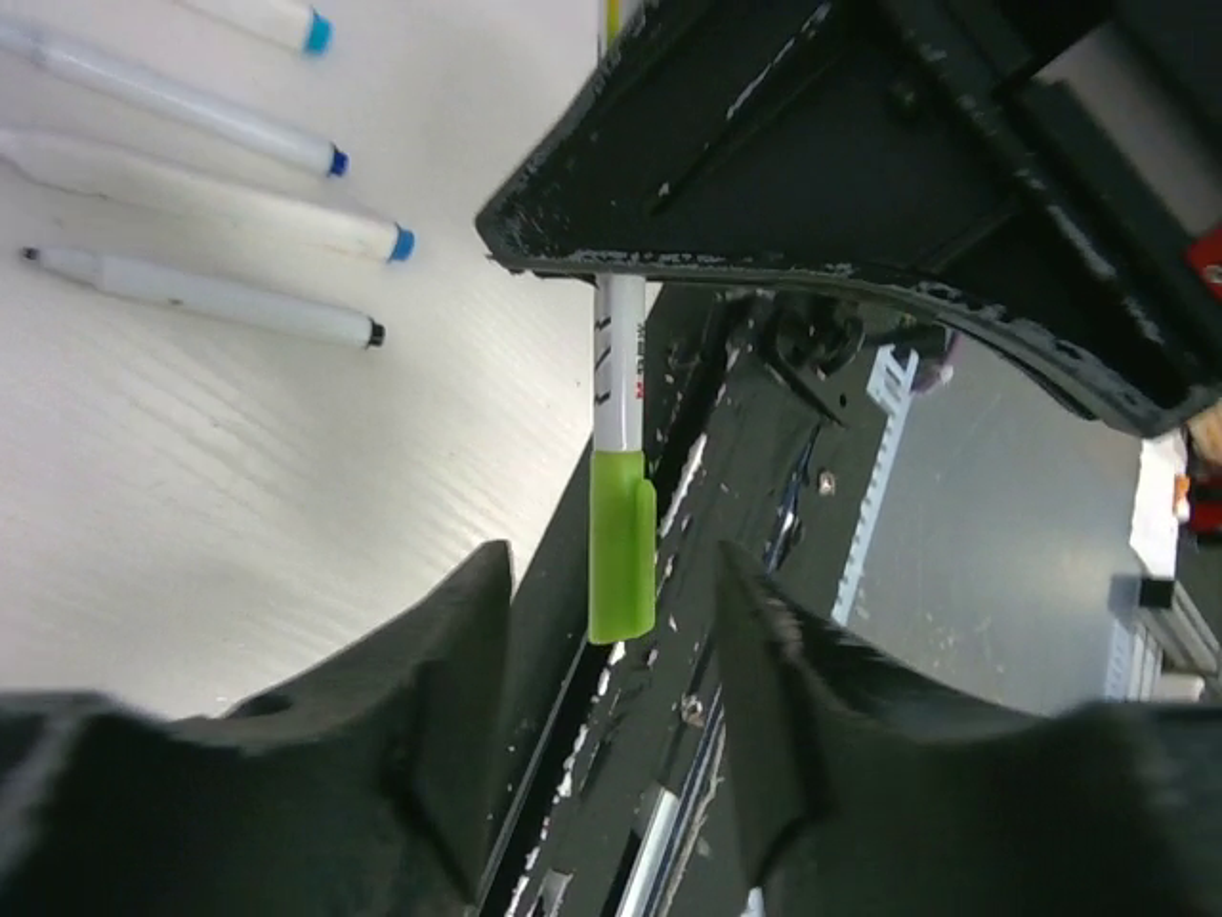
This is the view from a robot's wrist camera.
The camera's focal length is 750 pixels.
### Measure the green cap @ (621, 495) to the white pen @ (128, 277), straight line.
0.136 meters.

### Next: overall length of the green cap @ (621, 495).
0.037 meters.

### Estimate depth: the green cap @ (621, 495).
0.146 meters.

